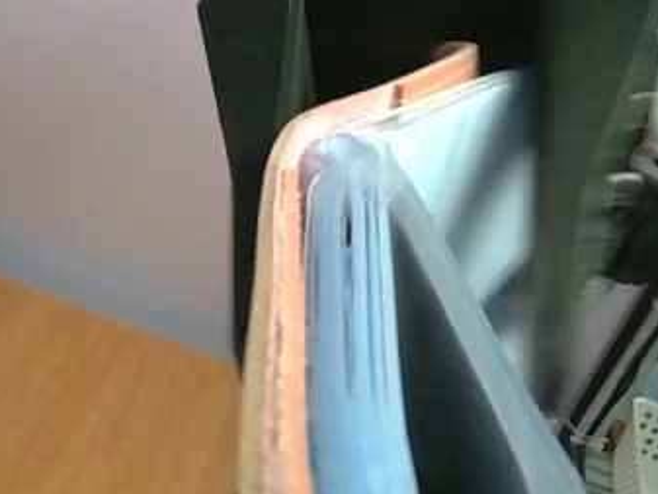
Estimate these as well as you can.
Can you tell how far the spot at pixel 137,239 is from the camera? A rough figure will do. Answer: 819 millimeters.
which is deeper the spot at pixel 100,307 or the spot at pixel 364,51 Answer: The spot at pixel 100,307.
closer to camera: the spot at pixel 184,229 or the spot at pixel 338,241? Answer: The spot at pixel 338,241.
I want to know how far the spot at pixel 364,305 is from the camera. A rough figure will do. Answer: 79 millimeters.
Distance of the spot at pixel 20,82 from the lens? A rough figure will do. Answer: 761 millimeters.
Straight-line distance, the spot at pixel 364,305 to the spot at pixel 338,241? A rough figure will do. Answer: 10 millimeters.
